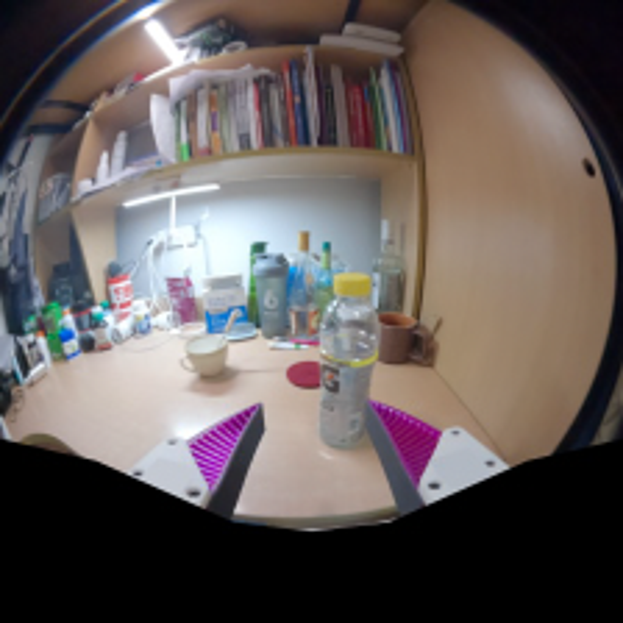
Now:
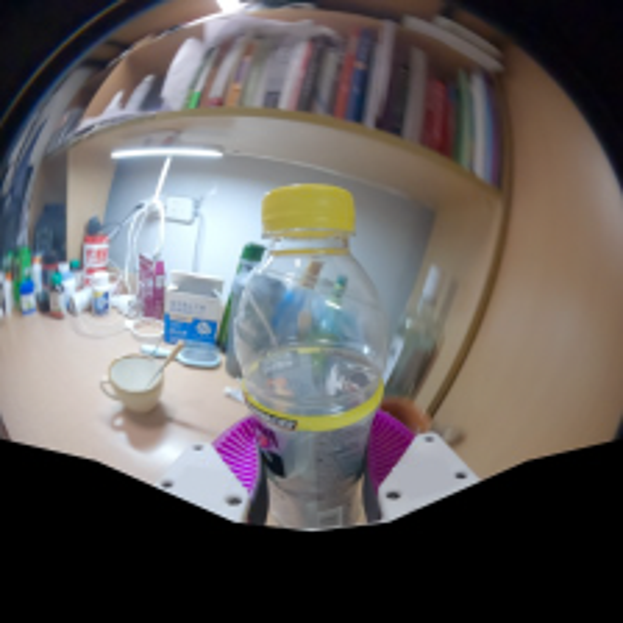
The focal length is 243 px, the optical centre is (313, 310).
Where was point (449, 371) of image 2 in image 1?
[416, 284]
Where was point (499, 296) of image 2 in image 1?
[431, 224]
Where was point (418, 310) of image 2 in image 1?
[382, 251]
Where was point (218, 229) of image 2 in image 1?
[220, 242]
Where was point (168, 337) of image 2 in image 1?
[211, 329]
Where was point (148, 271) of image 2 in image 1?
[178, 287]
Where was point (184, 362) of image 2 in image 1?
[230, 339]
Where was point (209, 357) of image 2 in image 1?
[248, 331]
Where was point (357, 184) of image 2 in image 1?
[316, 178]
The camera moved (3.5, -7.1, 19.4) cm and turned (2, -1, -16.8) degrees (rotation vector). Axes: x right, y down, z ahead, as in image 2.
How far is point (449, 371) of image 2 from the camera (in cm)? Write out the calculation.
In image 1: (416, 284)
Lens distortion: too large to triangulate
Estimated depth ≈ 35.4 cm
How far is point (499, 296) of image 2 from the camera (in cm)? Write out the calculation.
In image 1: (431, 224)
Lens distortion: too large to triangulate
Estimated depth ≈ 29.1 cm
